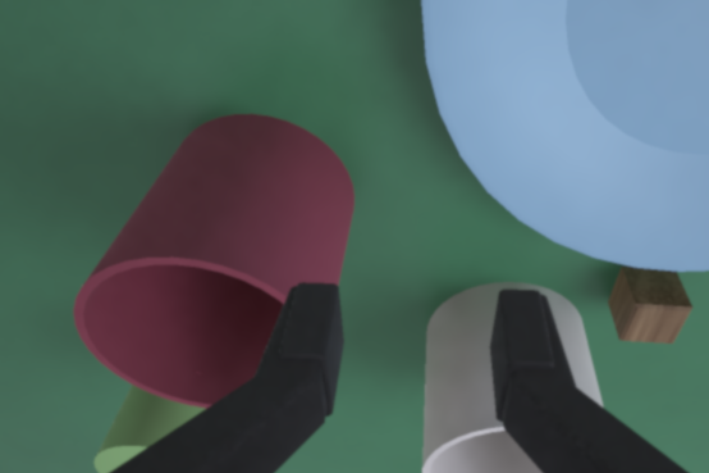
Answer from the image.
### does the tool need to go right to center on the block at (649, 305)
yes

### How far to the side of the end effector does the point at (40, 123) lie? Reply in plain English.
In the left-right direction, the point at (40, 123) is displaced from the claw by 16.1cm left.

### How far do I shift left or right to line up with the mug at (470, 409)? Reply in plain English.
I need to move sideways to line up with the mug at (470, 409), and the move is 1.9cm right.

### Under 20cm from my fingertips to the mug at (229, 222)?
yes

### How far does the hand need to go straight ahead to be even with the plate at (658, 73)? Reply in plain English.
The forward distance from the fingertips along the gripper's axis to the plate at (658, 73) is 11.7cm.

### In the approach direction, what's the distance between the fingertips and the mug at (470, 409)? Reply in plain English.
Measured along the approach axis, the fingertips are short of the mug at (470, 409) by 5.4cm.

